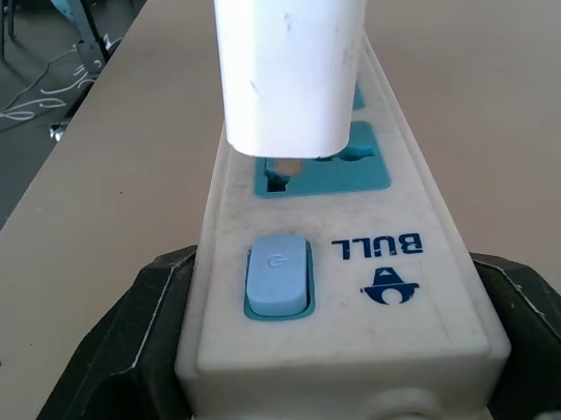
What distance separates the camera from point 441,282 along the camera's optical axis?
0.07 meters

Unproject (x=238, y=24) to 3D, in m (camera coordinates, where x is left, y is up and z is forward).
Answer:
(0.007, 0.031, 0.069)

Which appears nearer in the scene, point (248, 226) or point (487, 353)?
point (487, 353)

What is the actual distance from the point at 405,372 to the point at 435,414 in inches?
0.48

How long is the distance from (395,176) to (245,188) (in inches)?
1.44

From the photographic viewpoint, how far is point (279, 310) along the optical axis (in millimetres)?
71

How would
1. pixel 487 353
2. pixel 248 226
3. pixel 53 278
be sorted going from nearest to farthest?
pixel 487 353
pixel 248 226
pixel 53 278

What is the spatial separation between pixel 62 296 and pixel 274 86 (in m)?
0.11

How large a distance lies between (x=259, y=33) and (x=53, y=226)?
0.14 metres

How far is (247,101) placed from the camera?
0.260ft

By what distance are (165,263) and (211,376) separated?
2.6 cm

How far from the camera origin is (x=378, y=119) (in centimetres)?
12.0

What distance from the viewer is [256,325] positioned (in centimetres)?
7.1

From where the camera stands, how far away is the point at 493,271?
0.08 metres

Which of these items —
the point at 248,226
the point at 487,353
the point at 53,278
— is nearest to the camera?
the point at 487,353

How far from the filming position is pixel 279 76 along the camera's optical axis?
7.4 cm

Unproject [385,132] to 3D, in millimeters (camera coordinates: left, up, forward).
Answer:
(-30, 22, 115)

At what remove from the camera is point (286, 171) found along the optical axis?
0.10 metres

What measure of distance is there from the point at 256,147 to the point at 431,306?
4.7 centimetres

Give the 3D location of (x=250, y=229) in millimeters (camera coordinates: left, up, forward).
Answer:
(6, -4, 89)

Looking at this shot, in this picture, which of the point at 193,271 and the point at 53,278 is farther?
the point at 53,278

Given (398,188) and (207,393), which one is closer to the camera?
(207,393)

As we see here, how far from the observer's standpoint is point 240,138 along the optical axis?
0.09 meters
